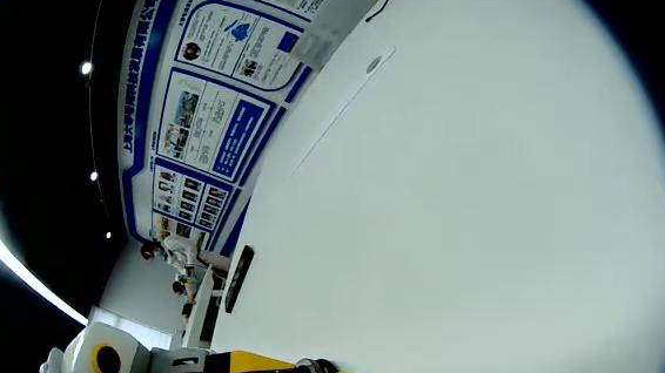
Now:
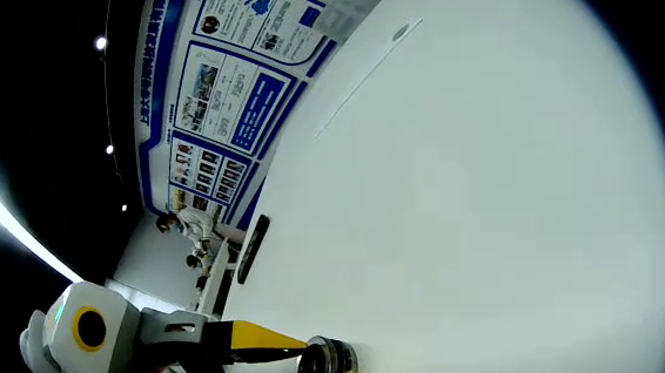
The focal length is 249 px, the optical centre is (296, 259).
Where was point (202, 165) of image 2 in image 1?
[185, 193]
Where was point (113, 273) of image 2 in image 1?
[99, 301]
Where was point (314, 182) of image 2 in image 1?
[295, 214]
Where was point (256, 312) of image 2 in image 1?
[246, 339]
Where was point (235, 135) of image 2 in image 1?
[216, 162]
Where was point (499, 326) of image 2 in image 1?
[456, 342]
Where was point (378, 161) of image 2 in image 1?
[353, 197]
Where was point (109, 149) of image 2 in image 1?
[94, 176]
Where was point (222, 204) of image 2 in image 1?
[205, 231]
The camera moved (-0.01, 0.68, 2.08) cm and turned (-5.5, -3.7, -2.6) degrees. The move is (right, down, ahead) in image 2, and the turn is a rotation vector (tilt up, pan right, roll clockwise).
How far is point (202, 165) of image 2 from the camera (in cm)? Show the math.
Same point in image 1: (185, 193)
Lens distortion: too large to triangulate
Depth by eye ≈ 293.8 cm
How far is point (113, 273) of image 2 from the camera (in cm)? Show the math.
Same point in image 1: (99, 301)
Lens distortion: too large to triangulate
Depth by eye ≈ 368.5 cm
